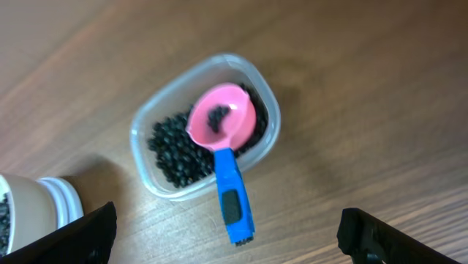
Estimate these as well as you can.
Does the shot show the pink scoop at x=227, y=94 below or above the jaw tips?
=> The pink scoop at x=227, y=94 appears above the jaw tips in the shot.
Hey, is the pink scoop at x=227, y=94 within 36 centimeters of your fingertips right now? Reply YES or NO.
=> YES
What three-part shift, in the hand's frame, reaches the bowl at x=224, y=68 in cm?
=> Go 0.8 centimeters to the left, 2.7 centimeters up and 18.5 centimeters forward.
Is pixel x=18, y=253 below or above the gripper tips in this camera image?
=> In the camera image, pixel x=18, y=253 is below the gripper tips.
